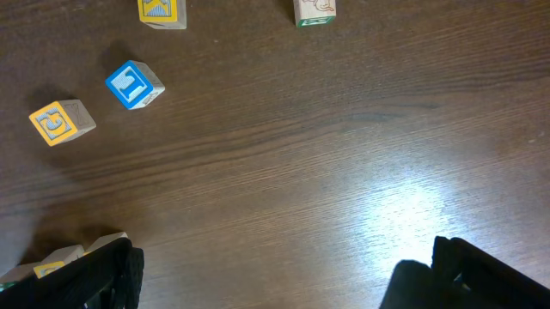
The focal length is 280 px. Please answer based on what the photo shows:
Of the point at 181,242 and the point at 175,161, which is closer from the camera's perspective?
the point at 175,161

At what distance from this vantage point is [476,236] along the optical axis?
0.322 meters

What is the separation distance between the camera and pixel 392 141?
0.290m

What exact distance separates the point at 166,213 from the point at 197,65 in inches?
6.16

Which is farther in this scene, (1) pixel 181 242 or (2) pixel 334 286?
(2) pixel 334 286

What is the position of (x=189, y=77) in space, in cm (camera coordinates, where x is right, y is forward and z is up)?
(-7.9, 26.6, 7.3)

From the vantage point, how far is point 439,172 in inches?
11.83

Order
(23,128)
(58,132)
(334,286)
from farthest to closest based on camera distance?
(334,286), (23,128), (58,132)

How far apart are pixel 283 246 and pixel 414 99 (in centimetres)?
21.0

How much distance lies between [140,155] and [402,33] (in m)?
0.284

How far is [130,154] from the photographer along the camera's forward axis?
280mm

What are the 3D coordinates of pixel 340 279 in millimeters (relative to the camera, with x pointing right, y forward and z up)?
(80, 326, -148)

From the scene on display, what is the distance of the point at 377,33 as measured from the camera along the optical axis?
265mm

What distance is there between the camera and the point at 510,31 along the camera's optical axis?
0.270 metres

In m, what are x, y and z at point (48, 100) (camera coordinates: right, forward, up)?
(-0.214, 0.264, 0.051)

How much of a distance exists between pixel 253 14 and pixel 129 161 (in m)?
0.189

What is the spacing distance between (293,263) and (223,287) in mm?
85

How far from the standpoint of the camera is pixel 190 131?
278mm

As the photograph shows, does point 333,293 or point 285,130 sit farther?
point 333,293

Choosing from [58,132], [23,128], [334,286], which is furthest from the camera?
[334,286]

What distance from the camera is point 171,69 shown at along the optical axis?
263mm

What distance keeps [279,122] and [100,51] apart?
0.179 metres

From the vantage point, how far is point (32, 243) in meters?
0.297
